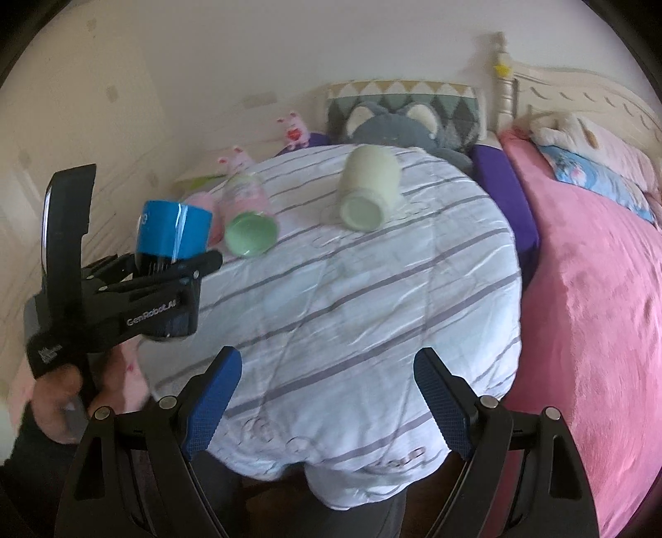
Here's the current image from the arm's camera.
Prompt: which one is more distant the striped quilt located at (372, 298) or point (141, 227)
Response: the striped quilt located at (372, 298)

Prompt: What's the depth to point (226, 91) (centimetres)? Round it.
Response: 120 centimetres

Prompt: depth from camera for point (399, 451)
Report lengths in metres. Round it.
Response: 0.16 metres

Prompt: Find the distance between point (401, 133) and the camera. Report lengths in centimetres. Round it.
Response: 78 centimetres

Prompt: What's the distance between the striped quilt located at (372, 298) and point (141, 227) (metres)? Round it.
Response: 0.21 metres

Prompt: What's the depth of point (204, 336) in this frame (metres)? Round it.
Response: 0.24 metres

